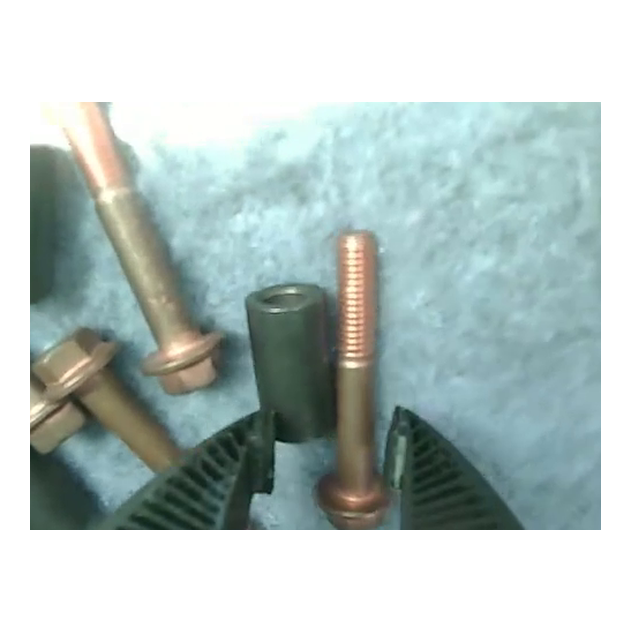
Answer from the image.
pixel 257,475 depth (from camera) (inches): 4.4
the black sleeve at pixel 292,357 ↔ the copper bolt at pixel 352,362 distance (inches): 0.6
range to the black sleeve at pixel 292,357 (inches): 4.4
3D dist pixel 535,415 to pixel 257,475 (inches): 2.8
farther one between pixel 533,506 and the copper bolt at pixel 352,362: pixel 533,506
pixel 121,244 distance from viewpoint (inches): 4.4
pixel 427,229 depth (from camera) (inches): 4.5
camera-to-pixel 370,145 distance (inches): 4.3
